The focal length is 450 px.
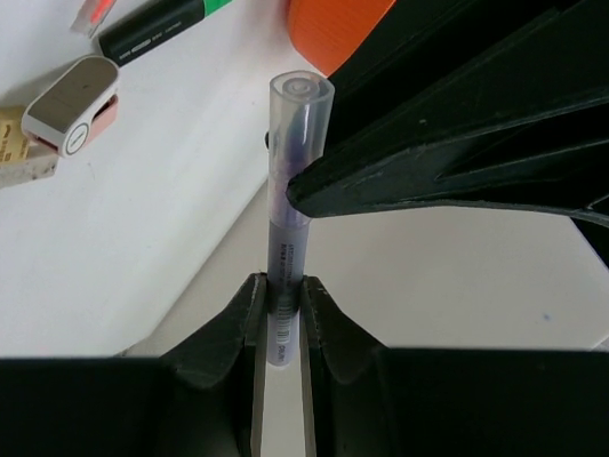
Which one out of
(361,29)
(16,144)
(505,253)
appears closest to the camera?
(16,144)

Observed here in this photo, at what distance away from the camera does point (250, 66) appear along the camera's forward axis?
43.1 cm

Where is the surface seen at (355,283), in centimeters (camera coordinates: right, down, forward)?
(8.0, 8.7, 71.5)

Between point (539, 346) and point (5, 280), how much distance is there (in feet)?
2.15

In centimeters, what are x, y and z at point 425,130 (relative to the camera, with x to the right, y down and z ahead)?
(2.3, -1.9, 8.7)

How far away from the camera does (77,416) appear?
0.03 meters

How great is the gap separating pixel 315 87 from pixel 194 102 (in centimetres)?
32.8

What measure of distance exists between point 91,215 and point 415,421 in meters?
0.41

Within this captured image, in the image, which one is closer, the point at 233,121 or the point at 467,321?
the point at 233,121

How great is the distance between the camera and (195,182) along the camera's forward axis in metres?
0.52

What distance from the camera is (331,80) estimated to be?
10.2 centimetres

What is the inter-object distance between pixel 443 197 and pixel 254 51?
354 millimetres

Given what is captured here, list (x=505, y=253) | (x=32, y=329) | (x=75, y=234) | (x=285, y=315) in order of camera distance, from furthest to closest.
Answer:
(x=505, y=253)
(x=32, y=329)
(x=75, y=234)
(x=285, y=315)

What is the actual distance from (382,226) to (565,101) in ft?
2.04

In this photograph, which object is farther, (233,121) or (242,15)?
(233,121)

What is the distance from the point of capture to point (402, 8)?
9.7 centimetres

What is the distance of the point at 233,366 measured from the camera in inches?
2.79

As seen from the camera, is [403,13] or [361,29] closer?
[403,13]

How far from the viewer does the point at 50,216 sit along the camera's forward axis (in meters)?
0.34

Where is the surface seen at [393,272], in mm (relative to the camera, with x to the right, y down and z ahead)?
(135, 67, 696)

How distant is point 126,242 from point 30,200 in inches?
6.75

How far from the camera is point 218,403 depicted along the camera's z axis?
5.0cm

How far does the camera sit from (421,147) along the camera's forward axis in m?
0.09
